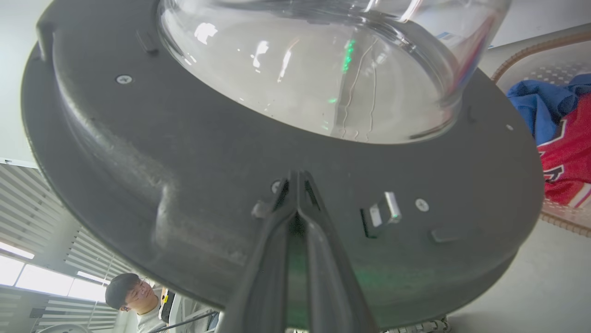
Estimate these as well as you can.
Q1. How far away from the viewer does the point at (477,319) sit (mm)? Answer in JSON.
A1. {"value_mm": 482}

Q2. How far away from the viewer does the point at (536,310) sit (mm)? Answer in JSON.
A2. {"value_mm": 386}

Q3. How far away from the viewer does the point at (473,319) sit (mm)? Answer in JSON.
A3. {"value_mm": 489}

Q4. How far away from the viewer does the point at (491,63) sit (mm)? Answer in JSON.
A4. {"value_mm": 521}

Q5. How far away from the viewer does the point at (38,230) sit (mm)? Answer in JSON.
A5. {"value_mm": 2166}

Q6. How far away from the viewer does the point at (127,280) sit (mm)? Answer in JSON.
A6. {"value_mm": 1195}

